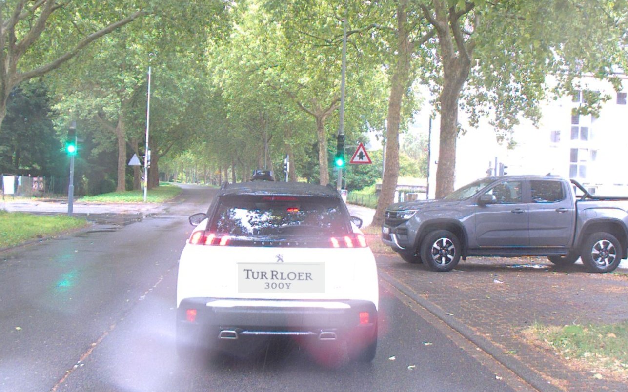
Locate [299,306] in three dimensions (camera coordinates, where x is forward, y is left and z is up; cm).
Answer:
(621, 11, -83)

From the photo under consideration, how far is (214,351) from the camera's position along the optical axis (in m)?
6.32

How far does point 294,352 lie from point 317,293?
48 centimetres

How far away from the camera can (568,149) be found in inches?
2180

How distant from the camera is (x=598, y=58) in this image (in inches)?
787

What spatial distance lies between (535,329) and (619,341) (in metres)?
1.02

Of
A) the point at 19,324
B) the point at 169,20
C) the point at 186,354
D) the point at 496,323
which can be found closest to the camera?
the point at 186,354

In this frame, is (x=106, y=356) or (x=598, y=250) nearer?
(x=106, y=356)

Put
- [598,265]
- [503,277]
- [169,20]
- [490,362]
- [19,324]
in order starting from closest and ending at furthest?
[490,362] < [19,324] < [503,277] < [598,265] < [169,20]

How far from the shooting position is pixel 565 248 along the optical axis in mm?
15456

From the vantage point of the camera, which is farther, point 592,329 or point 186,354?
point 592,329

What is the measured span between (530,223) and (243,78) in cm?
3505

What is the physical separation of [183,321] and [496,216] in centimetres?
1002

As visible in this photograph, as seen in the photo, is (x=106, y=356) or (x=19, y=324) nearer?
(x=106, y=356)

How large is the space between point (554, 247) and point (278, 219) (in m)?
10.4

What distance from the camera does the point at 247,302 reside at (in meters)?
6.32

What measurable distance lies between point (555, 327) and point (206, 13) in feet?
71.0

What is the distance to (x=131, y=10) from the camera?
3468cm

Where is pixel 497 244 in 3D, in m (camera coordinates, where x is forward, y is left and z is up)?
(15.19, -3.51, -0.88)

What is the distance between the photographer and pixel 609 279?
14225 millimetres

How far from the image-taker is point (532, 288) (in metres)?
12.4

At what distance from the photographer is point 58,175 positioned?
69.0 m

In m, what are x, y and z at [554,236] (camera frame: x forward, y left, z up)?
(15.37, -4.65, -0.75)
